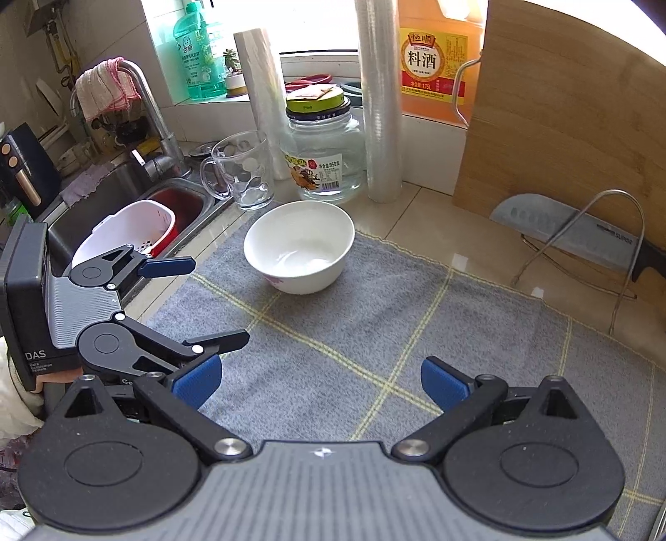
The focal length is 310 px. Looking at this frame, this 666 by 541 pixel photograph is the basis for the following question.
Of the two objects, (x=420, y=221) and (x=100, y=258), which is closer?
(x=100, y=258)

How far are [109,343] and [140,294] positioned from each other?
231 millimetres

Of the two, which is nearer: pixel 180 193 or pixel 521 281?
pixel 521 281

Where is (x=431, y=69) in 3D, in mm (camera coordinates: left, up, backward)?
(-133, 261, -290)

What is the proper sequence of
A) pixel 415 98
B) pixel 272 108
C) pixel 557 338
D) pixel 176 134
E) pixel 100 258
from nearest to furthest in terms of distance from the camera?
pixel 100 258
pixel 557 338
pixel 415 98
pixel 272 108
pixel 176 134

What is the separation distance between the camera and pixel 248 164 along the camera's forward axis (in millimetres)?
374

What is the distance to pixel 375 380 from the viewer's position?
26.0cm

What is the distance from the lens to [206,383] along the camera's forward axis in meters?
0.112

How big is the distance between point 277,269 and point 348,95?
10.82 inches

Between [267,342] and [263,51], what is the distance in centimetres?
36.6

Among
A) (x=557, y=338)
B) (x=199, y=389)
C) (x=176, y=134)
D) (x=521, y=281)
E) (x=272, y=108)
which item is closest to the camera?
(x=199, y=389)

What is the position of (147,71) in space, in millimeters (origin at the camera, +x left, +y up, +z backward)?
(439, 537, -545)

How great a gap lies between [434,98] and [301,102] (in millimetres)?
167

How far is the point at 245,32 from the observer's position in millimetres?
291

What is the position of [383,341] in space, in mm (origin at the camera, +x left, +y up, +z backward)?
(-57, -53, -283)

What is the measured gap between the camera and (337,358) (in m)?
0.272

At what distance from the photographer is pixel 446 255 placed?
0.338 meters

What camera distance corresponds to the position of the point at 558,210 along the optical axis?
0.229 m

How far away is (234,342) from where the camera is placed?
22.6 cm

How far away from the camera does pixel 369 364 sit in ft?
0.885

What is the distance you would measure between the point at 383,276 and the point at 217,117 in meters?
0.514

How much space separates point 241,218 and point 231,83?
0.329m
